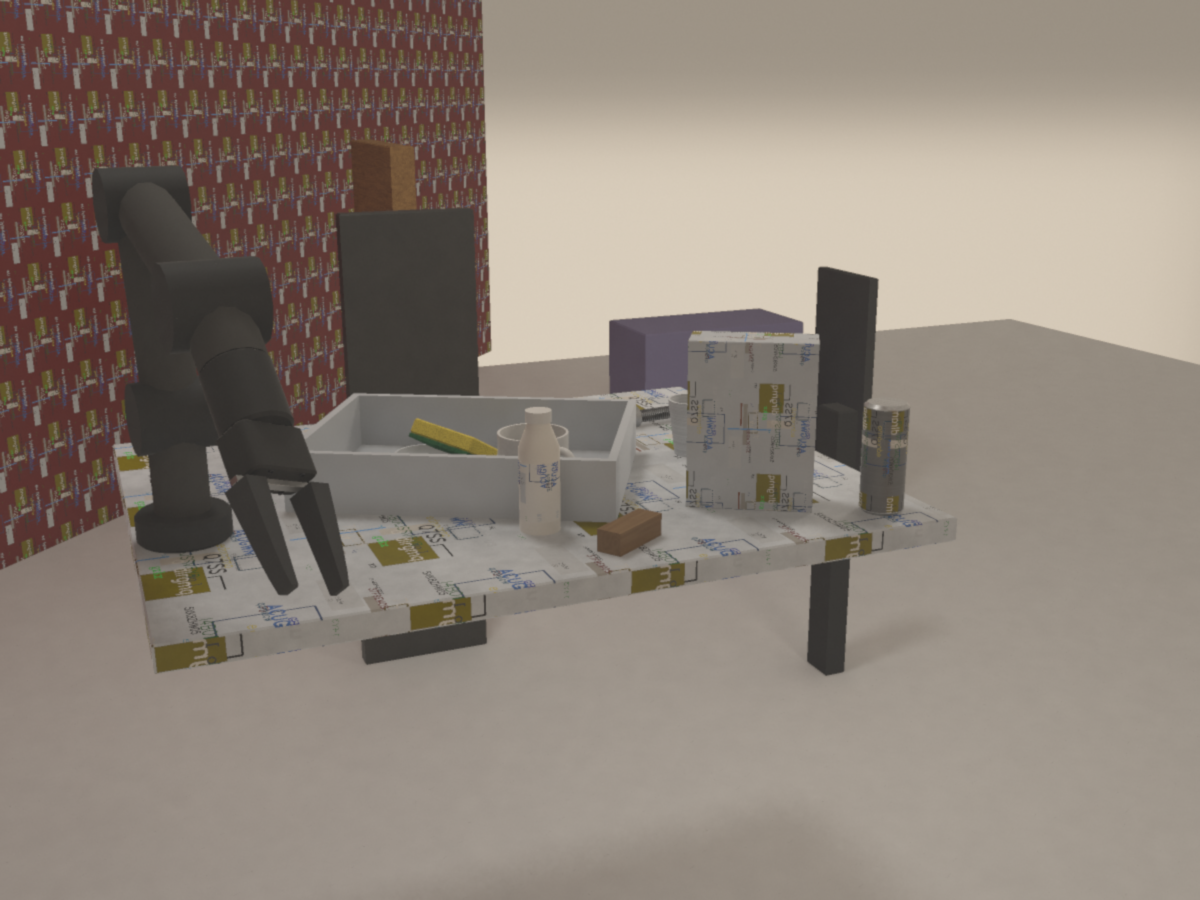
Is the point at (493, 667) nearer the camera than the can seen at (884, 456) is? no
Distance from the box seen at (751, 420) to the sponge seen at (449, 440), in feet? about 1.2 feet
How far is the point at (509, 860) from where the picture was taken, in feet? about 7.5 feet
